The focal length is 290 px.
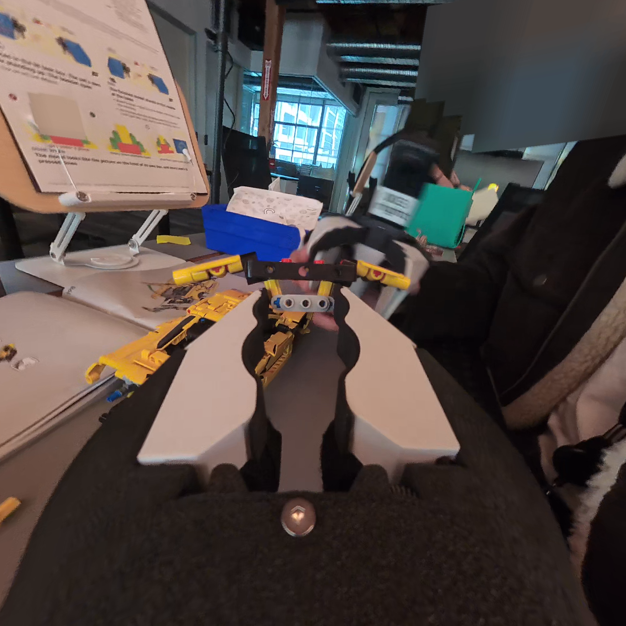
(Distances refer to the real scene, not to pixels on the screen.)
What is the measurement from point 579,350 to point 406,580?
1.198 ft

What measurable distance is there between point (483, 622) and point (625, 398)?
1.127 feet

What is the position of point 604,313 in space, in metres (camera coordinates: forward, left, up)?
(0.283, -0.278, -0.001)

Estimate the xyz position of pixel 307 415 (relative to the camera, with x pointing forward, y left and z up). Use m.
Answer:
(0.278, 0.007, -0.100)

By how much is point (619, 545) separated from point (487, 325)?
11.77 inches

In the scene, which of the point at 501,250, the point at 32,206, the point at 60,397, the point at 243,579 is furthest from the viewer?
the point at 501,250

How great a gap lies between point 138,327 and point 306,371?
207 mm

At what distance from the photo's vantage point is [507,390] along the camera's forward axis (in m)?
0.370

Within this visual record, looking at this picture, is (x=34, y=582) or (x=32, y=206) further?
(x=32, y=206)

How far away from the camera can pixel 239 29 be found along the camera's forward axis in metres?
4.748

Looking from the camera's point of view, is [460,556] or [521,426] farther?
[521,426]

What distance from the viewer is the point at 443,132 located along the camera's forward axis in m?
0.252

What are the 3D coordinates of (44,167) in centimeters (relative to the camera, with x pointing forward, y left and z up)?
(33.6, 32.2, 17.3)

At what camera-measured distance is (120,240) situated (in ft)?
8.317

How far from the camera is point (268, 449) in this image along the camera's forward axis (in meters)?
0.232

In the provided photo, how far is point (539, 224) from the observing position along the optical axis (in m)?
0.382

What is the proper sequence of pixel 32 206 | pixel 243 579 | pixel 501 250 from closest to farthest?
pixel 243 579, pixel 32 206, pixel 501 250

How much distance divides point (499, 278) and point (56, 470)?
1.756ft

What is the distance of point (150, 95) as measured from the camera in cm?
47.2

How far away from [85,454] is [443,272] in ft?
1.473

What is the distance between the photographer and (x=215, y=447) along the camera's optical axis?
64 mm

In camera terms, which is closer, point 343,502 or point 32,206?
point 343,502

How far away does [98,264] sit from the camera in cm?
48.7
